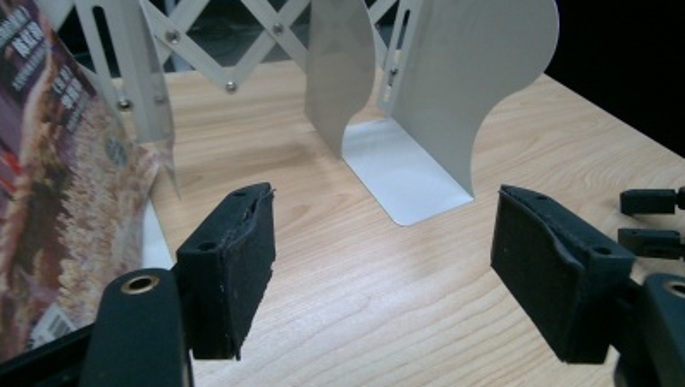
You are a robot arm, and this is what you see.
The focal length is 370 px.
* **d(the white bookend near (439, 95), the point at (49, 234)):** 29.7 cm.
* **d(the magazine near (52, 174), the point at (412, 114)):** 29.5 cm.
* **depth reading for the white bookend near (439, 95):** 33.6 cm.
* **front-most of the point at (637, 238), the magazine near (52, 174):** The magazine near (52, 174).
